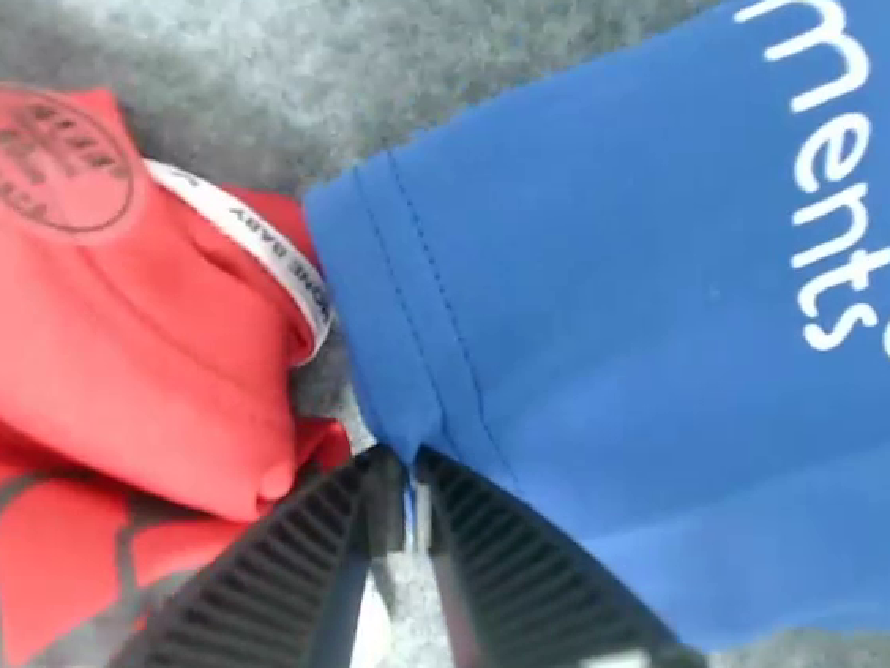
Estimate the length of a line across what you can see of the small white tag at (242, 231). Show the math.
Real size ≈ 3.7 cm
Edge pixels: (193, 174), (328, 332)
Size in pixels = √((328 - 193)² + (332 - 174)²) = 208 px
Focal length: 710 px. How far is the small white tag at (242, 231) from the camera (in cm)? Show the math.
Depth = focal length · real size / size in pixels = 710 · 3.7 / 208 = 12.6 cm
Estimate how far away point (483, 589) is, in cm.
9.5
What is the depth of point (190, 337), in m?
0.12
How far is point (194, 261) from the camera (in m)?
0.12
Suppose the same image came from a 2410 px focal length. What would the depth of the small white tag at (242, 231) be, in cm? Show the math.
Depth = focal length · real size / size in pixels = 2410 · 3.7 / 208 = 42.9 cm
